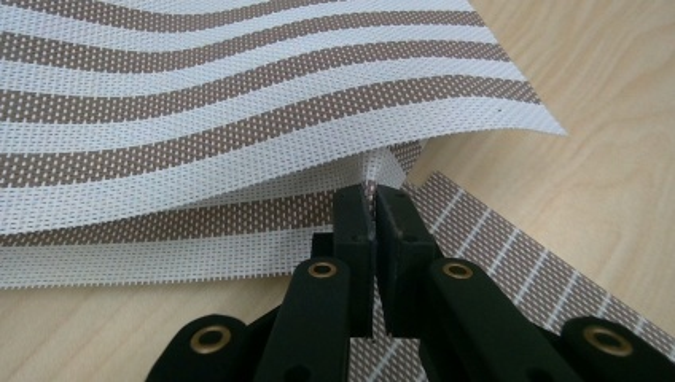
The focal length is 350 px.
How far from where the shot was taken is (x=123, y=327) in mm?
123

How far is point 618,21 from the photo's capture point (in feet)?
0.575

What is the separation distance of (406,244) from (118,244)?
110 mm

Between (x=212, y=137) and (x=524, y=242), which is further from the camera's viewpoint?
(x=524, y=242)

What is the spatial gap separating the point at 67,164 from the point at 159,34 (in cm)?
8.3

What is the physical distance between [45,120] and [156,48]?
2.30 inches

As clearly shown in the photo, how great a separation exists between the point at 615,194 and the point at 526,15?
0.099 m

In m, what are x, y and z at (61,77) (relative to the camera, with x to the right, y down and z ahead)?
(-0.095, -0.039, 0.118)

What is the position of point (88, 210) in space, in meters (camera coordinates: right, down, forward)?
(-0.068, 0.005, 0.093)

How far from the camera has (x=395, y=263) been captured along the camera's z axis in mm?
75

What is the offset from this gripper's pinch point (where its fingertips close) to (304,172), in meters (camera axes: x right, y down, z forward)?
(-0.021, -0.014, 0.004)

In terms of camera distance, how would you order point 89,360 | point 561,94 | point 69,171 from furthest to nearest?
point 561,94
point 89,360
point 69,171

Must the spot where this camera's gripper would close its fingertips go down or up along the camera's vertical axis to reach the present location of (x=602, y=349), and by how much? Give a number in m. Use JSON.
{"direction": "down", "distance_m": 0.017}

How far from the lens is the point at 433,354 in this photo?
0.231 feet

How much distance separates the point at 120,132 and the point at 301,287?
0.086 m

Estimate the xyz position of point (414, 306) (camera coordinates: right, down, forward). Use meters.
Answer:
(0.017, 0.025, 0.076)

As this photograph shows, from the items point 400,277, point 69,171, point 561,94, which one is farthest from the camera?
point 561,94

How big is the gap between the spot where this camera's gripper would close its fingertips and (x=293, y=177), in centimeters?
2.8

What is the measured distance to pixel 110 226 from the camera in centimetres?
12.6

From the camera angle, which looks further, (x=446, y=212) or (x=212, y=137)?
(x=446, y=212)

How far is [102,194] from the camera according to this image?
3.75 inches

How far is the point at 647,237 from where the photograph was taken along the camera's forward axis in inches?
5.40

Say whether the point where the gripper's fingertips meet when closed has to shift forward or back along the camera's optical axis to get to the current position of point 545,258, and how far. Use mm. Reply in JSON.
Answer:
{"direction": "forward", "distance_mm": 20}

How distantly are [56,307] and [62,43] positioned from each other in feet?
0.318

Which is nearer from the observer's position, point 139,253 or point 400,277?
point 400,277

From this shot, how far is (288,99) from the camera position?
0.111 metres

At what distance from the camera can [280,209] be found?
0.116m
